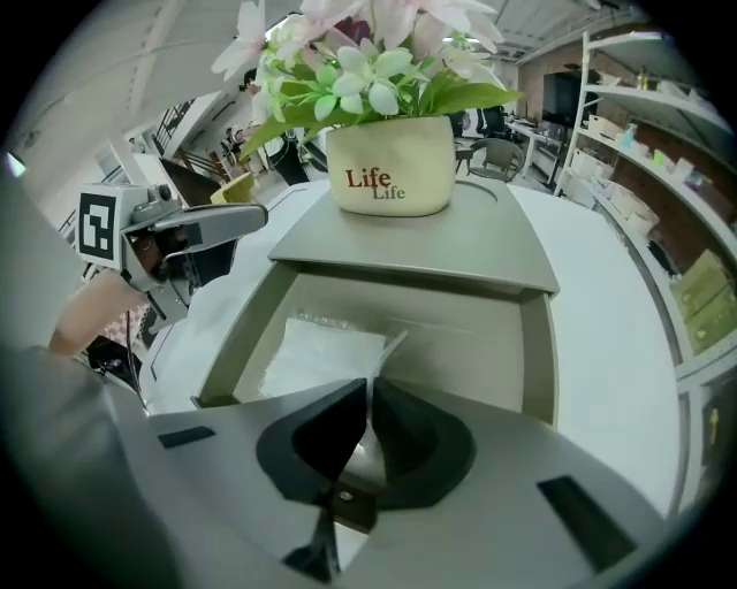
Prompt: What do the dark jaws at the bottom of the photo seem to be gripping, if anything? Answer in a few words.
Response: Something thin, clear or whitish

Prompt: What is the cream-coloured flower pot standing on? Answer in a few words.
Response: The top of the grey drawer unit

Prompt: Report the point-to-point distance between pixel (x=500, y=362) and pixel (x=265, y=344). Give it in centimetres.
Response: Around 20.0 centimeters

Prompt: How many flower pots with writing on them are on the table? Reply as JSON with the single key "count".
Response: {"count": 1}

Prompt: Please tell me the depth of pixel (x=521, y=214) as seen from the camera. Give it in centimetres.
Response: Around 13.1 centimeters

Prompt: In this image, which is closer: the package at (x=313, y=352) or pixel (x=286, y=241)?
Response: The package at (x=313, y=352)

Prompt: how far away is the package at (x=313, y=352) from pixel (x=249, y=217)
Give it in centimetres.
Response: Around 13.3 centimeters

